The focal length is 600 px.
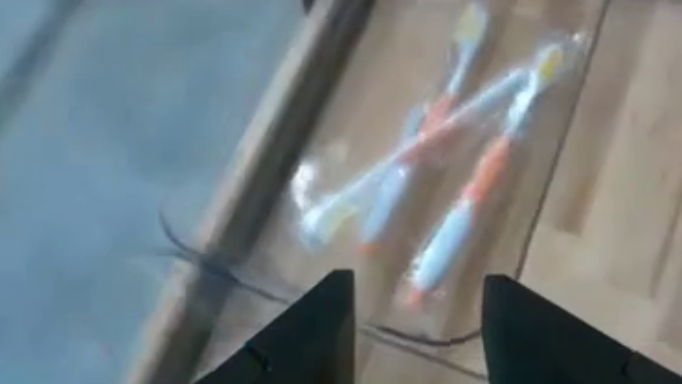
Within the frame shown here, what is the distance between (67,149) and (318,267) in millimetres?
1403

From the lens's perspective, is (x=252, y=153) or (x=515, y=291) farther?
(x=252, y=153)

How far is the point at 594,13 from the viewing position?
0.388 meters

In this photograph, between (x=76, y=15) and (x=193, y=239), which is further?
(x=76, y=15)

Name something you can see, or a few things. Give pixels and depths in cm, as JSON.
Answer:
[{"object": "pink toothbrushes", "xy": [480, 175], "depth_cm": 35.5}]

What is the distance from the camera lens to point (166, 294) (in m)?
0.364

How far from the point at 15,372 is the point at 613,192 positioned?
140.2 centimetres

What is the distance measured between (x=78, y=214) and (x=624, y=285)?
4.628 feet

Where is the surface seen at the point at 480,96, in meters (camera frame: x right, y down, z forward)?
(0.088, -0.060, 0.372)

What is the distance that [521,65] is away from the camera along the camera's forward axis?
375mm

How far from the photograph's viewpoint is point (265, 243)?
378mm

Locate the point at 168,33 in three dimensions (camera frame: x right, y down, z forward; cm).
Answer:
(-47.1, -43.1, 165.6)

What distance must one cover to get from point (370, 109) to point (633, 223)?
17.6 cm

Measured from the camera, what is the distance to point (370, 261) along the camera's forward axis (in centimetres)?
35.3

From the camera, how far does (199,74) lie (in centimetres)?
157.3

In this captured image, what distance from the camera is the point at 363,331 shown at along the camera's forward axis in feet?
1.120

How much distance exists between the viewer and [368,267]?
13.89 inches
